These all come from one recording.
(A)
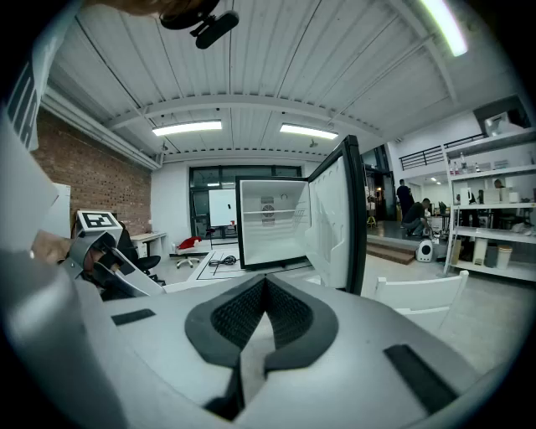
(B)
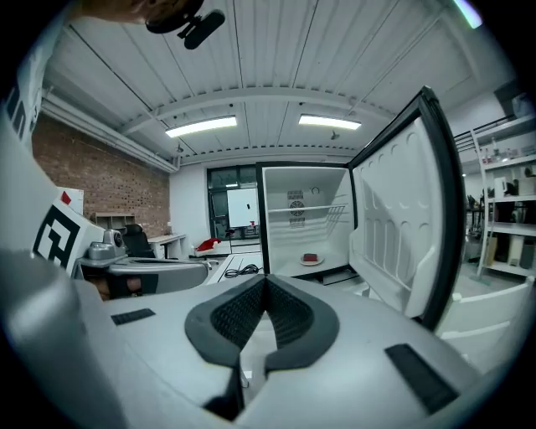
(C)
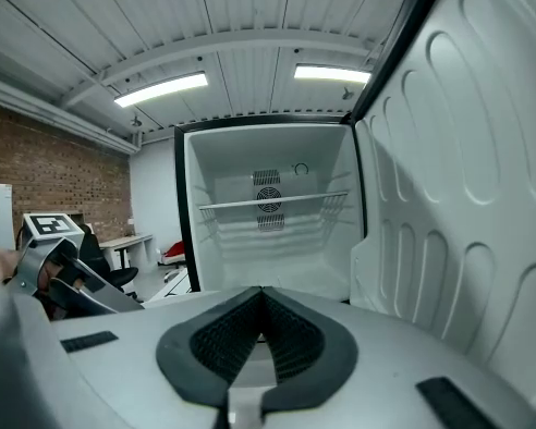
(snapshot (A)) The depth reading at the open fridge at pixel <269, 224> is 844 mm.
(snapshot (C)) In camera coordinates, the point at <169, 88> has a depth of 1462 mm.
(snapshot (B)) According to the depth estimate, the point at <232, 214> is 3229 mm from the camera.
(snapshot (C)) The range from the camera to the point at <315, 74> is 1597 mm.
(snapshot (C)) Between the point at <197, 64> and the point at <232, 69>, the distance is 486 mm.
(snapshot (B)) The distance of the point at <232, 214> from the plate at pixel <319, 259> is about 2918 mm.
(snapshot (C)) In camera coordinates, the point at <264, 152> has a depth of 446 mm.
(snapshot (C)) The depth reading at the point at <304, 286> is 446 mm.
